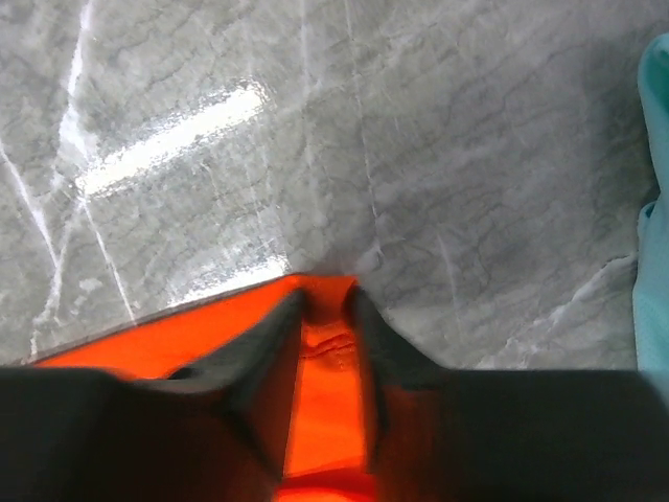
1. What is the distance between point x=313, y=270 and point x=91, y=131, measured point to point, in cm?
8.5 centimeters.
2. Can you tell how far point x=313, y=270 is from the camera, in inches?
5.8 inches.
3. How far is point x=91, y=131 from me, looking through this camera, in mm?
131 millimeters.
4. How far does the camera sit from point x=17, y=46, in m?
0.121 meters.
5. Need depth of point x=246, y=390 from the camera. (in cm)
6.6 centimeters.
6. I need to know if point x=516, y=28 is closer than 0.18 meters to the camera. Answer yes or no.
Yes.
